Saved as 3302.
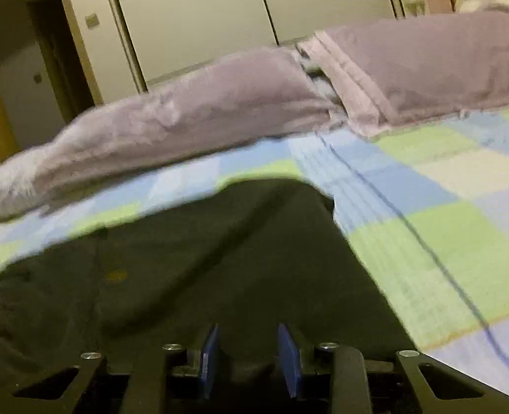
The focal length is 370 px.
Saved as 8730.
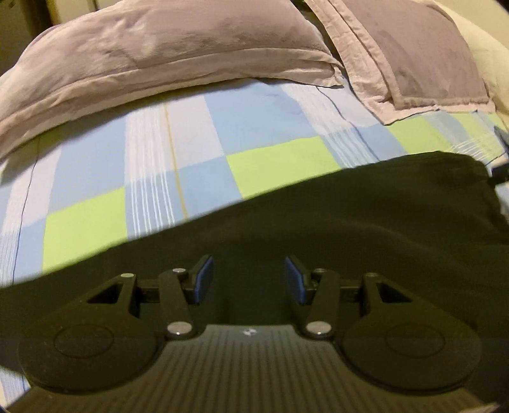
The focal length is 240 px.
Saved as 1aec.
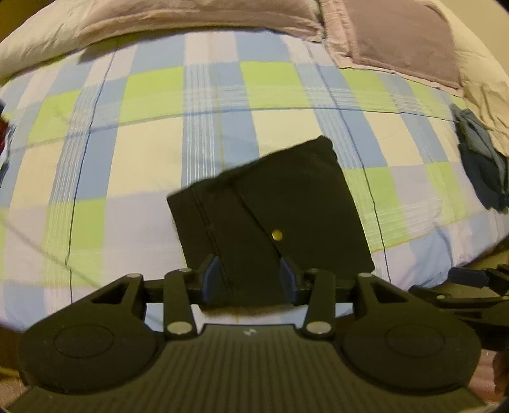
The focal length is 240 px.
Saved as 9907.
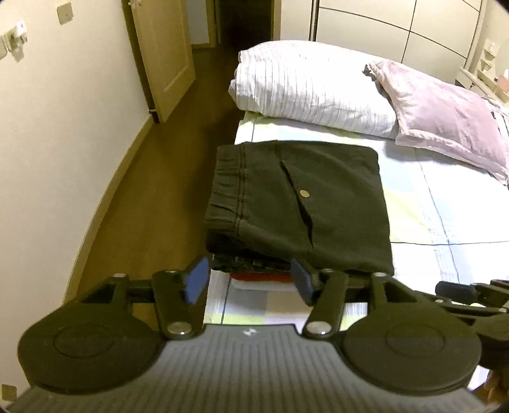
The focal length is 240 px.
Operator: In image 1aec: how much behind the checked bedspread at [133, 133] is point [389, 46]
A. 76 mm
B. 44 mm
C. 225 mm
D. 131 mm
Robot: D.
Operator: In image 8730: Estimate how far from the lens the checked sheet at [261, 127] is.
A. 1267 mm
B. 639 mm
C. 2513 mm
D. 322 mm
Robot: D.
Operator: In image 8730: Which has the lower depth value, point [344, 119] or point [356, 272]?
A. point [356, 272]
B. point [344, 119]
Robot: A.
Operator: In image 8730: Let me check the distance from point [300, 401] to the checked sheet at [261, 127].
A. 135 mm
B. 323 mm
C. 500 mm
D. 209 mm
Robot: B.
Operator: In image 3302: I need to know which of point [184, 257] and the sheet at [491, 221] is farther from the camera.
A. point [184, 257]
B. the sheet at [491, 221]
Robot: B.
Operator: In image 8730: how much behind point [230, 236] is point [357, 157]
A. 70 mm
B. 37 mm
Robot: A.
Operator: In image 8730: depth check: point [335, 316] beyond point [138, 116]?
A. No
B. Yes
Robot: A.
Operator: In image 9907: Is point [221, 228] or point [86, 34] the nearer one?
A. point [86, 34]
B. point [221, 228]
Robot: B.
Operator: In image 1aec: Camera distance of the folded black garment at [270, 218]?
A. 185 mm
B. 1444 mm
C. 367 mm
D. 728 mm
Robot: C.
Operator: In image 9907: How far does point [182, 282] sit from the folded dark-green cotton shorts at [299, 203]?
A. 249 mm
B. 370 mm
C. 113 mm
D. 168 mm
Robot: A.
